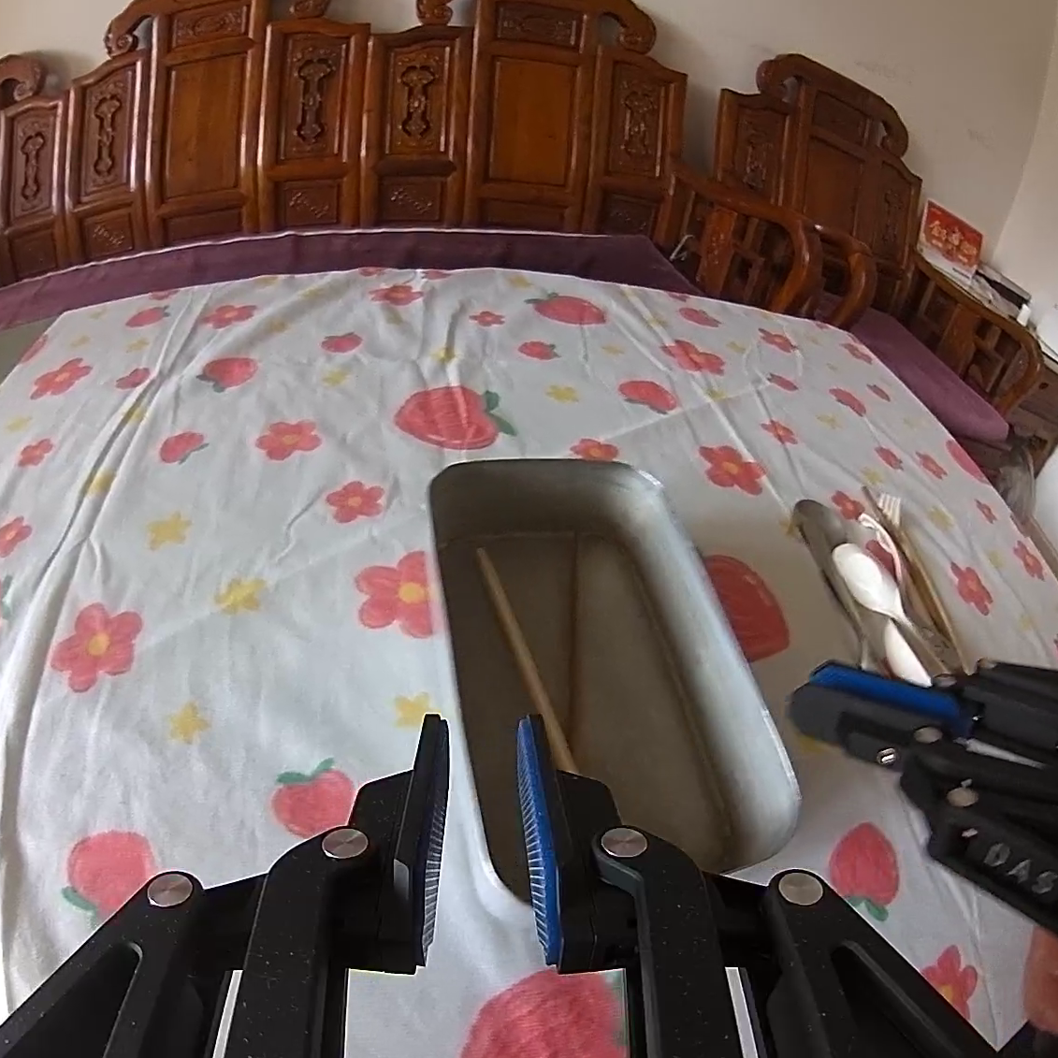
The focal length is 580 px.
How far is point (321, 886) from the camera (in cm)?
6.7
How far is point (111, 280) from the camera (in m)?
0.822
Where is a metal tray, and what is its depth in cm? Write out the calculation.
Location: (664, 715)
Edge pixels: (458, 688), (738, 645)
Size in the image = sqrt((738 - 458)**2 + (688 - 645)**2) = 283 px
True size ~ 12.6 cm
Distance from the camera = focal length * true size / size in the image = 580 * 12.6 / 283 = 25.8 cm
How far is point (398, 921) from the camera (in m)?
0.068
